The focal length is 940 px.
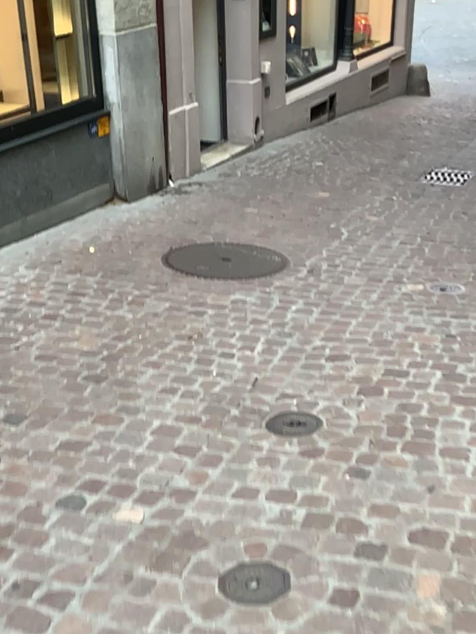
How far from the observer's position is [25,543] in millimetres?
2639

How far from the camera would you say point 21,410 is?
11.3 feet

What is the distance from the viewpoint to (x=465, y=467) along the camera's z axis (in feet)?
9.75

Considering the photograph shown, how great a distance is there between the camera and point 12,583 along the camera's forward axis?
96.8 inches

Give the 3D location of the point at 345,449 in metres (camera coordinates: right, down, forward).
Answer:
(0.36, 0.45, 3.13)

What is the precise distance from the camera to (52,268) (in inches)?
196

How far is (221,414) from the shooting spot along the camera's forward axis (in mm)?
3414

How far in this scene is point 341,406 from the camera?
3.45 metres

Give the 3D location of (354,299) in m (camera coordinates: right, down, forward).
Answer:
(0.57, -0.09, 4.60)

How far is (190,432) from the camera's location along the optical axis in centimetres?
329

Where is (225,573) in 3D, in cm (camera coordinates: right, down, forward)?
(-3, 69, 250)

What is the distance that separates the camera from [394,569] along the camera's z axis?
248 cm
